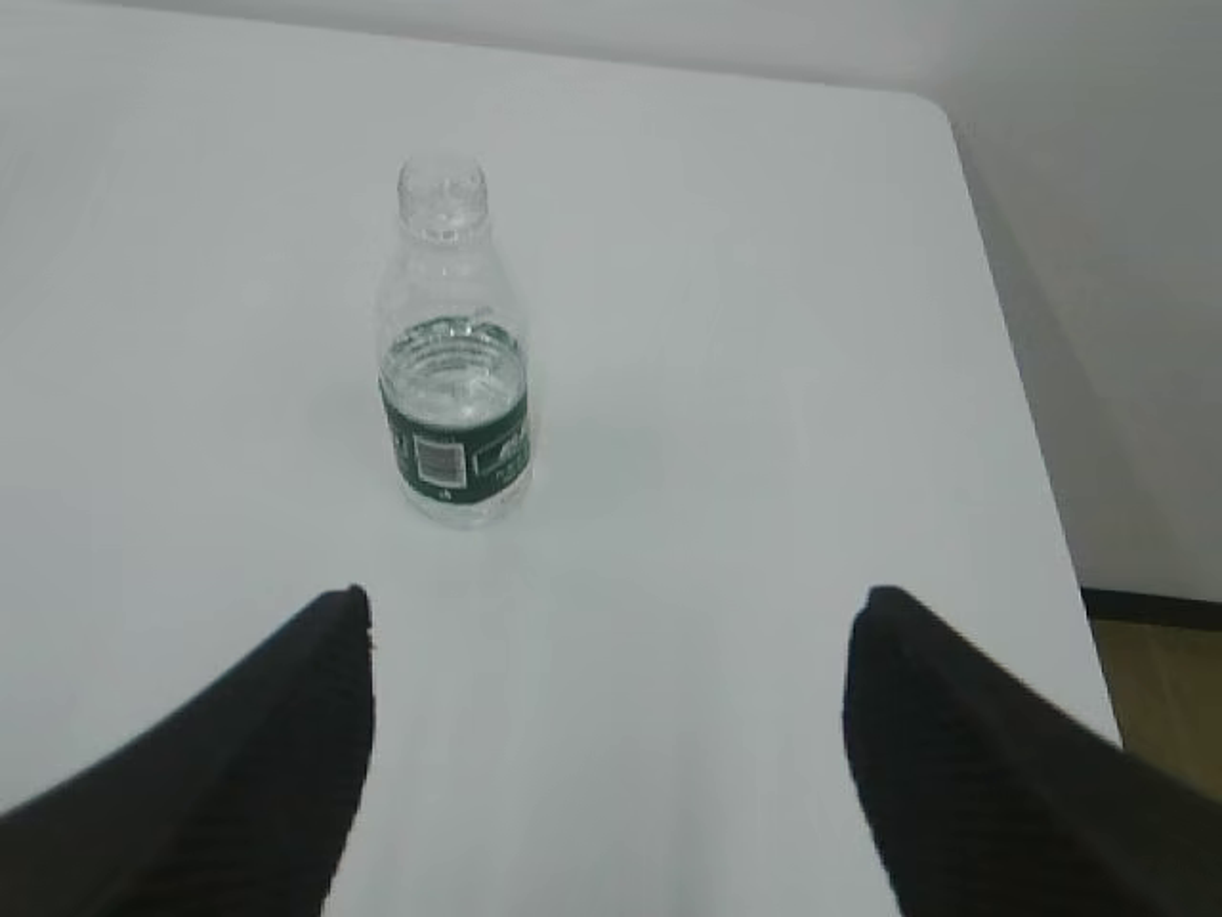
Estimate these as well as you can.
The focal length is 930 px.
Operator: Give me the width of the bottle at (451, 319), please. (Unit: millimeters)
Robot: 56 mm, roughly.
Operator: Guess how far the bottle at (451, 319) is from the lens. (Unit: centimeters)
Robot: Roughly 34.2 cm.
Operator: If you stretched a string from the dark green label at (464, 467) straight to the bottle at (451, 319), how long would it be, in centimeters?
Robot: Just about 6.9 cm.
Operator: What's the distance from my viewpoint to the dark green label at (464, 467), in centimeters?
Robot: 38.4 cm.
